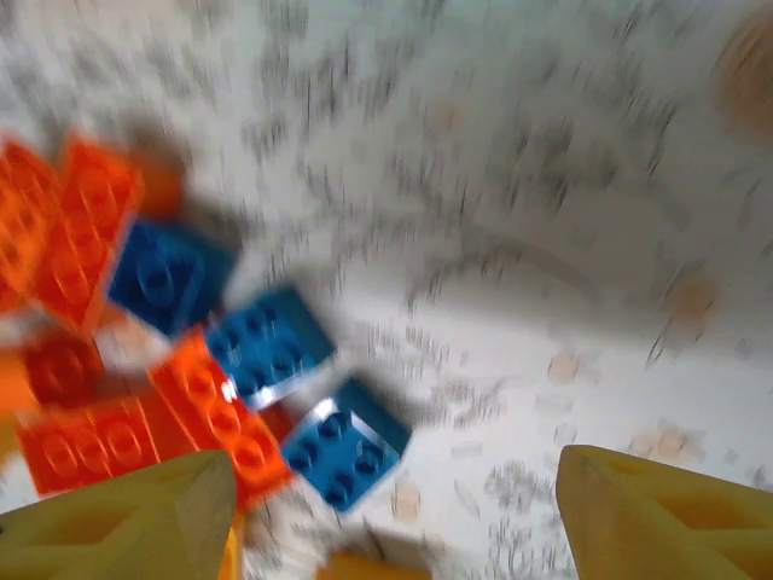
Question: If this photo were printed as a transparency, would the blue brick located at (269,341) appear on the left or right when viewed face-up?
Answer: Left

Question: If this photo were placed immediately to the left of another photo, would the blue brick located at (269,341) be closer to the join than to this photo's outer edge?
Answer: No

